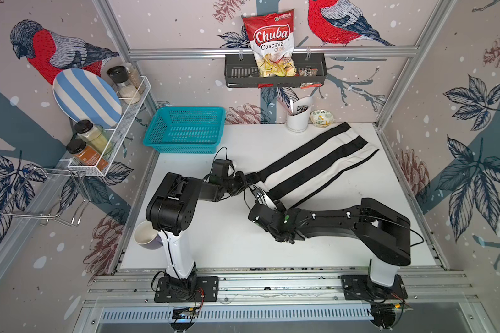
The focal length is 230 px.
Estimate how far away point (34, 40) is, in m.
0.593
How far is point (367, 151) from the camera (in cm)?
108.4
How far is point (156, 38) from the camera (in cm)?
91.3
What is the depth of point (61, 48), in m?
0.671
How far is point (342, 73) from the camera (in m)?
1.079
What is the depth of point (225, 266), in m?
0.814
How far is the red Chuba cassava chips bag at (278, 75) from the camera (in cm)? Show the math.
True size ≈ 14.8 cm
Edges: (259, 76), (297, 74)
Apparent size = √((297 - 259)² + (76 - 74)²) = 38 px
Distance = focal length × true size / apparent size = 230 × 14.8 / 38 = 89.6 cm
